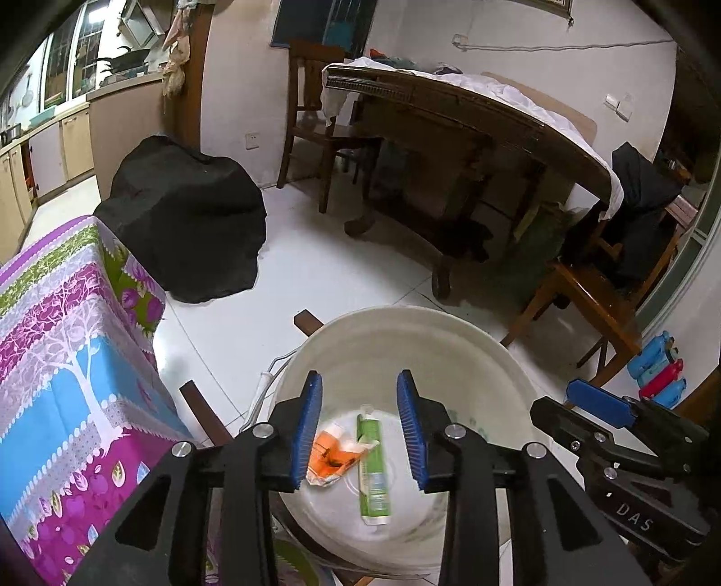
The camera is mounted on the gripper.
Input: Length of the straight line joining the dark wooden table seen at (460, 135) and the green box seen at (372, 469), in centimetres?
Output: A straight line from the dark wooden table seen at (460, 135) to the green box seen at (372, 469) would be 76.6 centimeters long.
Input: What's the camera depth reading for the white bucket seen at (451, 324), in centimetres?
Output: From where the picture was taken, the white bucket seen at (451, 324) is about 27.0 centimeters away.
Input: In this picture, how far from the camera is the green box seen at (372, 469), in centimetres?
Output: The distance between the lens and the green box seen at (372, 469) is 32.2 centimeters.
